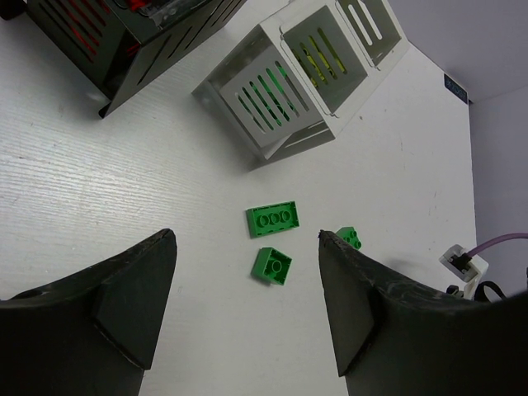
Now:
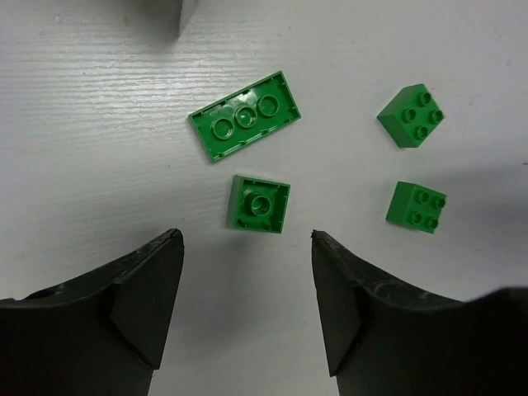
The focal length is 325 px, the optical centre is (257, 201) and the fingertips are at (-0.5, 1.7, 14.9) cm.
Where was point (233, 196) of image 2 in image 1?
[260, 259]
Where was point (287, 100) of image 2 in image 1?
[293, 216]
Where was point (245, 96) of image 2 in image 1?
[276, 208]
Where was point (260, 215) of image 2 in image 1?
[275, 272]
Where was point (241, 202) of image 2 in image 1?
[267, 261]
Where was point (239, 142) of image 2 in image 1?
[269, 230]
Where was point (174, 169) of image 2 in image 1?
[231, 235]
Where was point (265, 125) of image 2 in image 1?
[282, 225]
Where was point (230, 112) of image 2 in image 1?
[268, 213]
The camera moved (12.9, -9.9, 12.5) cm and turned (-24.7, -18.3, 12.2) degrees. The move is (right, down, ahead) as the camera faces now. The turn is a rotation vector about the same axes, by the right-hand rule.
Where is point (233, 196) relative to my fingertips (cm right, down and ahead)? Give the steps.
Same point in image 1: (260, 259)
Lens distortion: small
Without the rotation = (260, 259) rotated by (24.7, 18.3, -12.2) degrees = (367, 101)
Shift in x = 367 - 233 = 134 px
Pixels from centre = 367 - 257 = 110 px
Depth = (focal length * move right - pixels from centre * move ahead) / shift = (325 * 12.9 - 110 * 12.5) / 134 = (4192.5 - 1375) / 134 = 2817.5 / 134 = 21.0 cm
Right of the camera = (x - centre x) * depth / focal length = (233 - 257) * 21.0 / 325 = -1.6 cm
Down from the camera = (y - centre y) * depth / focal length = (196 - 201) * 21.0 / 325 = -0.3 cm
Offset = (right, down, depth) - fingertips = (-1.6, -0.3, 21.0) - (-0.5, 1.7, 14.9) = (-1.1, -2.0, 6.1) cm
Between the fingers? no
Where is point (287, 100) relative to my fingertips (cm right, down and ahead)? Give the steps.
Same point in image 1: (293, 216)
Lens distortion: small
Without the rotation = (293, 216) rotated by (24.7, 18.3, -12.2) degrees = (401, 40)
Shift in x = 401 - 287 = 114 px
Pixels from centre = 401 - 257 = 144 px
Depth = (focal length * move right - pixels from centre * move ahead) / shift = (325 * 12.9 - 144 * 12.5) / 114 = (4192.5 - 1800) / 114 = 2392.5 / 114 = 21.0 cm
Right of the camera = (x - centre x) * depth / focal length = (287 - 257) * 21.0 / 325 = 1.9 cm
Down from the camera = (y - centre y) * depth / focal length = (100 - 201) * 21.0 / 325 = -6.5 cm
Offset = (right, down, depth) - fingertips = (1.9, -6.5, 21.0) - (-0.5, 1.7, 14.9) = (2.4, -8.2, 6.1) cm
Between the fingers? no
